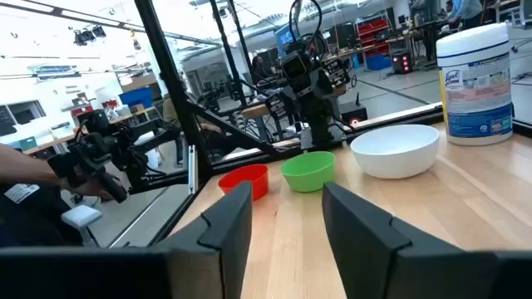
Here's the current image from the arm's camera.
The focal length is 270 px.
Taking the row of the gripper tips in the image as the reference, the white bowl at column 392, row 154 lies above it.
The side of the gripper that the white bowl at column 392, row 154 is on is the right.
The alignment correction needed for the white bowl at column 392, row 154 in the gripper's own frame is 20.9 cm right and 11.6 cm down.
